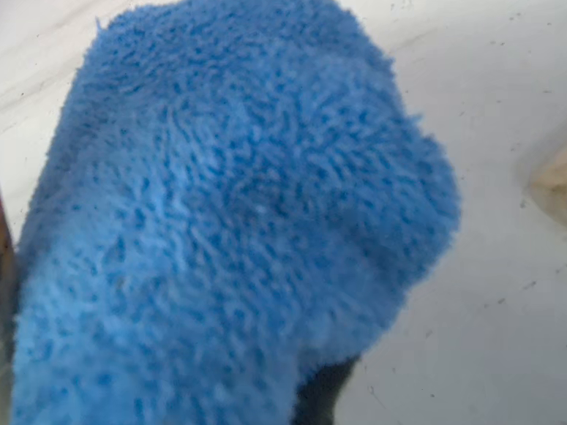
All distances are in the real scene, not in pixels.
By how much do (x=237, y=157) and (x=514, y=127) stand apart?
7.24 inches

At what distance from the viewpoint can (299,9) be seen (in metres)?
0.089

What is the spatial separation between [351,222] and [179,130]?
0.024 meters

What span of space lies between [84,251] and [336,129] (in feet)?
0.115

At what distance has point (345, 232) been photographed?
6.7 centimetres

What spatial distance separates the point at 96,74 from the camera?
0.074 metres

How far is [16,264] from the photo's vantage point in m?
0.068

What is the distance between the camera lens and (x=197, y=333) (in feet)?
0.185

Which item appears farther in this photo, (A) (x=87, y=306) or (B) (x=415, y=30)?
(B) (x=415, y=30)

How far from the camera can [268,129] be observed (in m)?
0.065

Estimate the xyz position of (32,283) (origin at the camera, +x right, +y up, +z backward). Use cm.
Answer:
(-3.3, -1.0, -6.2)

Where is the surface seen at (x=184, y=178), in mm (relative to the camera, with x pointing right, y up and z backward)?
(-12, 4, -60)

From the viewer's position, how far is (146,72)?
7.1 cm

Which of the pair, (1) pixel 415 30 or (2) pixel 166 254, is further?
(1) pixel 415 30

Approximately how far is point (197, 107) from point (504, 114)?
18.6 centimetres

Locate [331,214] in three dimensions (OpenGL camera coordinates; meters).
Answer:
(0.005, 0.000, -0.067)

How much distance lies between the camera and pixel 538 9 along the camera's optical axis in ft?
0.775

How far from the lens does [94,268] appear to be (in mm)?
56

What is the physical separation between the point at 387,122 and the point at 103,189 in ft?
0.125

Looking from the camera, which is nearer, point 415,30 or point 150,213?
point 150,213
